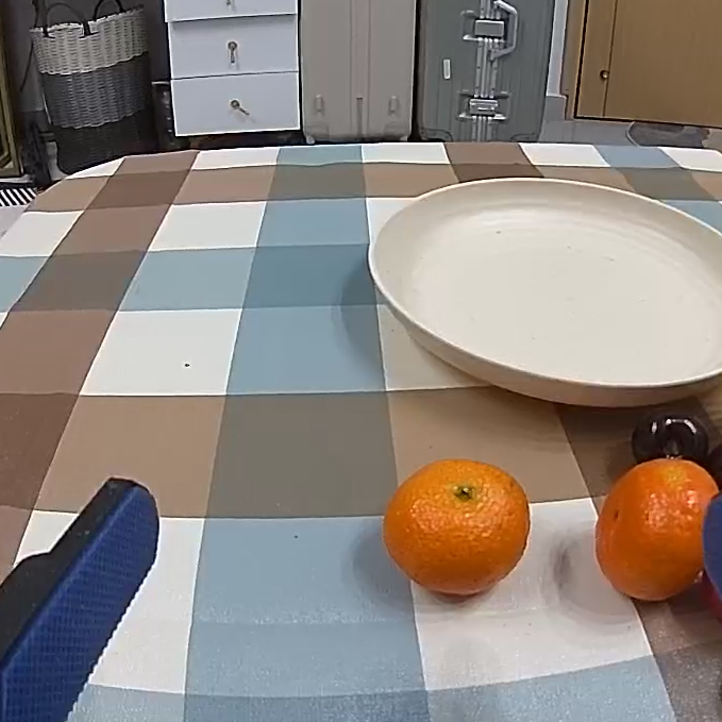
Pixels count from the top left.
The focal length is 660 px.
1. If the arm adds an item to the right end of the row formed by the dark plums and the lone orange located at (457, 527), which one does it go next to, the dark plums or the lone orange located at (457, 527)?
the dark plums
2. Would you be wrong to say the dark plums is in neither the centre nor the left of the picture?
no
